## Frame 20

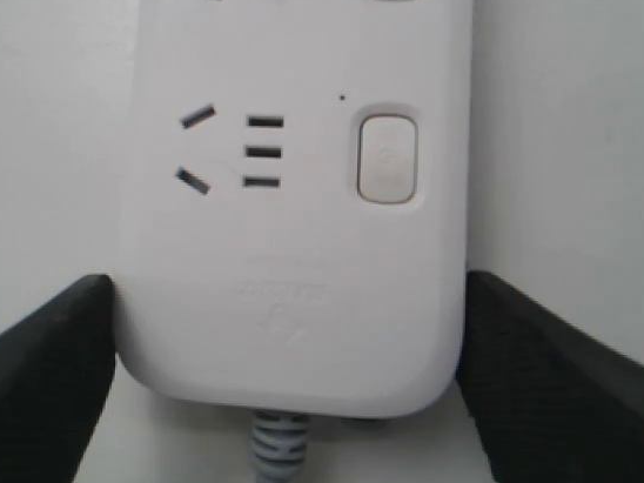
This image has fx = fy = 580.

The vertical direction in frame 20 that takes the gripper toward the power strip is up.
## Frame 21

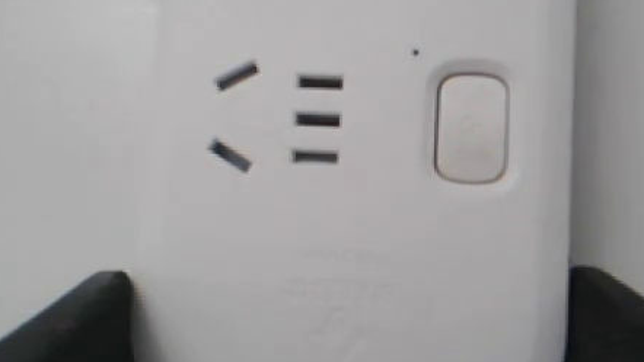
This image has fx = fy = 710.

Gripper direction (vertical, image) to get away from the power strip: down.
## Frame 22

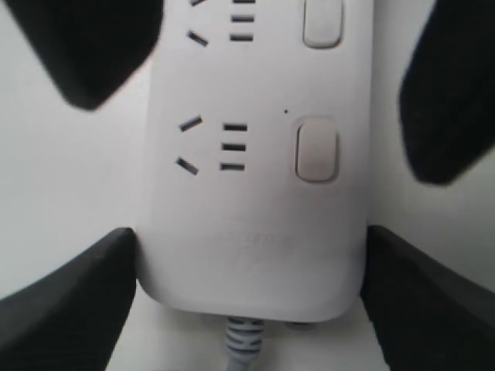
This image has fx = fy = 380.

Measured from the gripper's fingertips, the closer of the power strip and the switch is the power strip.
